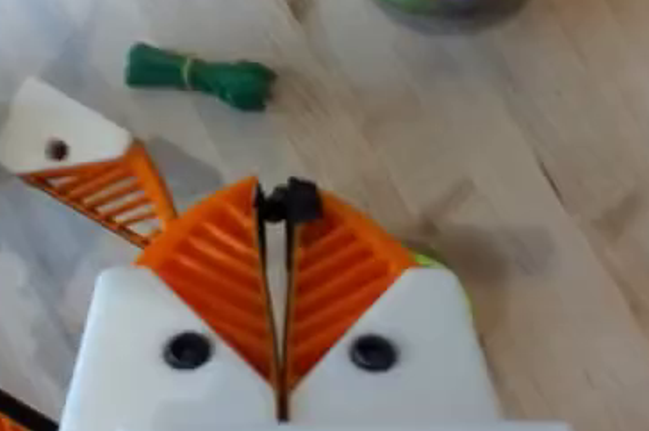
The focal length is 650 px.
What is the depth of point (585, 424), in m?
0.43
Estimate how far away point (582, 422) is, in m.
0.43
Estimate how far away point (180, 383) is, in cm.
12.0
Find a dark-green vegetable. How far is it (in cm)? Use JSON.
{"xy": [200, 73], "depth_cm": 44.2}
